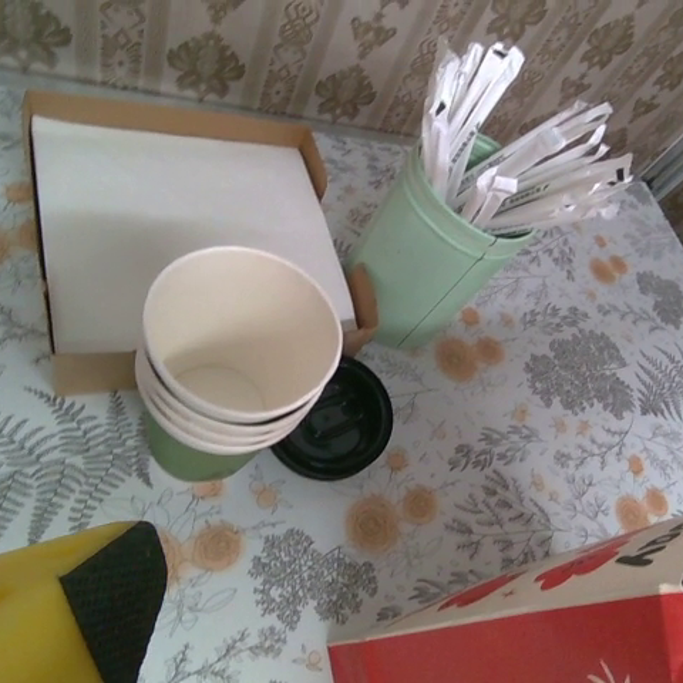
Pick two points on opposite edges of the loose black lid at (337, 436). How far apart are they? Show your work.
Actual span ≈ 8.8 cm
Edges: (306, 477), (380, 382)
Span in the image = √((380 - 306)² + (477 - 382)²) = 120 px
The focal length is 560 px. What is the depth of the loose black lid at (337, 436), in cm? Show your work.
Distance from the camera = focal length · actual span / span in the image = 560 · 8.8 / 120 = 41.1 cm
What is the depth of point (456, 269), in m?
0.392
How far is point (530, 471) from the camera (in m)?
0.485
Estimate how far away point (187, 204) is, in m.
0.409
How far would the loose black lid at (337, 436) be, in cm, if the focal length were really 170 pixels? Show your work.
Distance from the camera = focal length · actual span / span in the image = 170 · 8.8 / 120 = 12.5 cm
